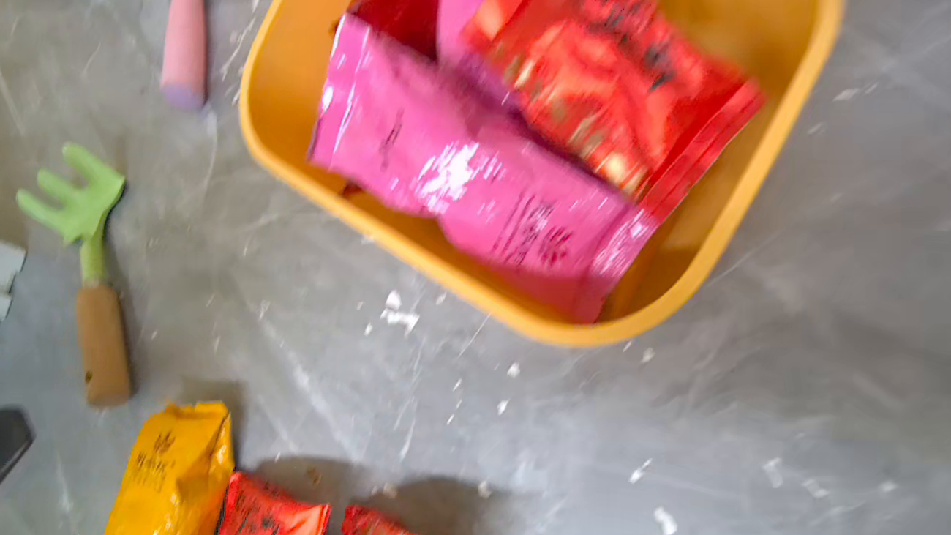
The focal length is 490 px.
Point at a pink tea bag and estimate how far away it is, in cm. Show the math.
Location: (451, 163)
Edge pixels: (325, 84), (626, 268)
Span in pixels = √((626 − 325)² + (268 − 84)²) = 353 px
Actual span ≈ 13.9 cm
Depth = focal length × actual span / span in pixels = 490 × 13.9 / 353 = 19.3 cm
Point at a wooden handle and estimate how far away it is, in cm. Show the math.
Location: (100, 312)
Edge pixels: (96, 286), (110, 405)
Span in pixels = √((110 − 96)² + (405 − 286)²) = 120 px
Actual span ≈ 8.2 cm
Depth = focal length × actual span / span in pixels = 490 × 8.2 / 120 = 33.5 cm
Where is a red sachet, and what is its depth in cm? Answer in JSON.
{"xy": [627, 96], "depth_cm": 17.0}
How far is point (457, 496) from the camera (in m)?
0.246
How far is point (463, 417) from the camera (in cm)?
25.1
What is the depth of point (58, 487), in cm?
35.5
